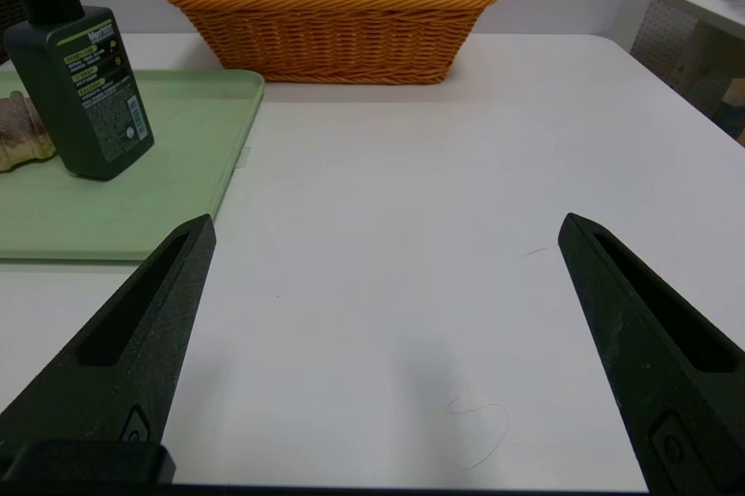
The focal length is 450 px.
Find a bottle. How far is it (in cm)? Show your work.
Pixel: (82, 99)
Endpoints: (31, 99), (129, 63)
Size in the image = sqrt((129 - 31)^2 + (99 - 63)^2) = 104 px
Physical size ≈ 6.6 cm
Depth = focal length * physical size / size in the image = 450 * 6.6 / 104 = 28.6 cm
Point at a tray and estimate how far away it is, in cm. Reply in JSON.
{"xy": [106, 225], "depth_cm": 28.8}
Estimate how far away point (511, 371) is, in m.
0.210
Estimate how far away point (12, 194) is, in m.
0.313
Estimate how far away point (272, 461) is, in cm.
18.1
